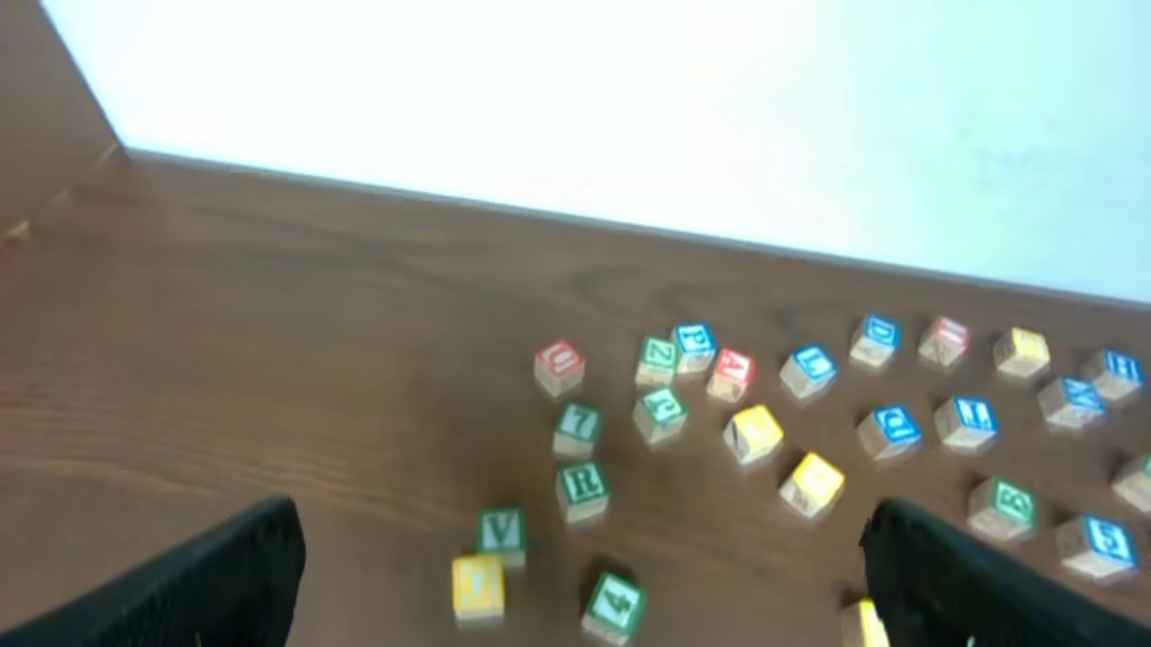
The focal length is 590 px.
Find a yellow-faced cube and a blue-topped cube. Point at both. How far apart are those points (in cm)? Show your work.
Yellow-faced cube: pixel (813, 487), depth ≈ 42.5 cm
Blue-topped cube: pixel (693, 338), depth ≈ 50.0 cm
Gap across the image ≈ 13.0 cm
Depth gap = 50.0 - 42.5 = 7.5 cm
Distance = √(gap across the image² + depth gap²) = √(13.0² + 7.5²) = 15.0 cm
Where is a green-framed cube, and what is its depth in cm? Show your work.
Location: (500, 541)
Edges: (501, 509), (501, 558)
Apparent span = 558 - 509 = 49 px
Real span ≈ 3.1 cm
Distance = focal length · real span / apparent span = 590 · 3.1 / 49 = 37.3 cm
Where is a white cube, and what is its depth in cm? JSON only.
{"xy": [1112, 371], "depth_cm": 52.7}
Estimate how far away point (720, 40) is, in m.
0.48
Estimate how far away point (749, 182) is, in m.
0.58
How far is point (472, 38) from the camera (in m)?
0.50
